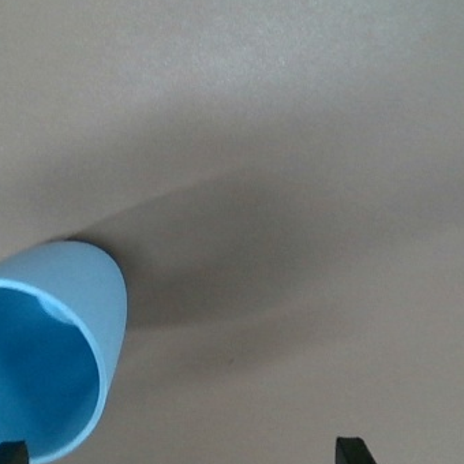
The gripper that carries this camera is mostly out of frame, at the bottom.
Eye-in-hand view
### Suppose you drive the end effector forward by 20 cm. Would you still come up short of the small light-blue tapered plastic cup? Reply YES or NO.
NO

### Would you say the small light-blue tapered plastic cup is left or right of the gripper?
left

